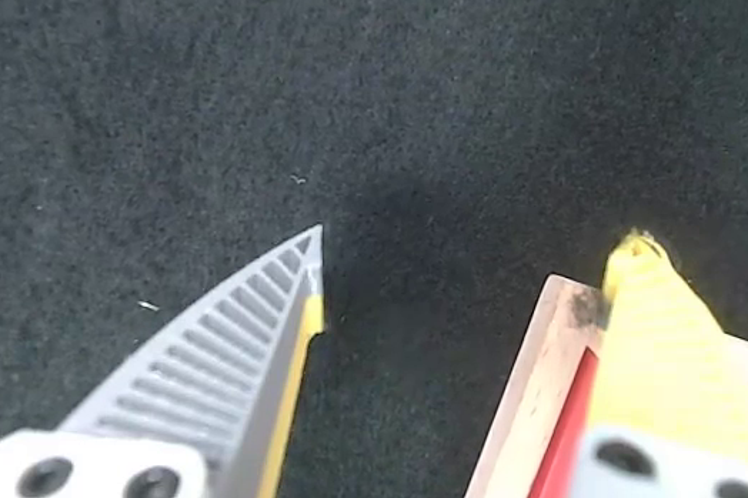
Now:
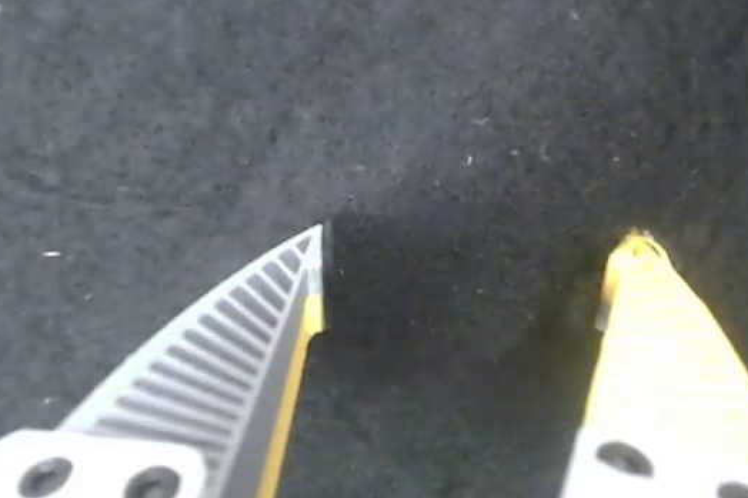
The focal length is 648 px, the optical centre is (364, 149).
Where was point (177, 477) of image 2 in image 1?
on the gripper
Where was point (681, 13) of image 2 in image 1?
[61, 68]
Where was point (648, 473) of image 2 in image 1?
on the gripper
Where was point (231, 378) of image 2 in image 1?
moved
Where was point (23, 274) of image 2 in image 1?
out of view
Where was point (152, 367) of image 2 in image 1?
on the gripper
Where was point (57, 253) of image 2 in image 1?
out of view
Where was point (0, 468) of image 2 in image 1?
on the gripper
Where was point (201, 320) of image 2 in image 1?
on the gripper
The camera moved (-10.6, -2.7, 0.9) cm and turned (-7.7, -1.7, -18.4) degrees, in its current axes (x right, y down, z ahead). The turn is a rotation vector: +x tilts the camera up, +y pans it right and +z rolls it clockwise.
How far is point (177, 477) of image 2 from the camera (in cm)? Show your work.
Match in image 1: it moves with the camera, so can't triangulate
Estimated depth ≈ 7.1 cm
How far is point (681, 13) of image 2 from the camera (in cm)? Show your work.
Match in image 1: (61, 68)
Lens distortion: small
Corrected for the turn = (61, 68) rotated by (7.7, 1.7, 18.4) degrees = (129, -111)
Shift in x = 129 - 681 = -552 px
Pixels from centre = 129 - 364 = -235 px
Depth = (focal length × move right - pixels from centre × move ahead) / shift = (648 × (-10.6) - (-235) × 0.9) / (-552) = (-6868.8 - (-211.5)) / (-552) = -6657.3 / (-552) = 12.1 cm
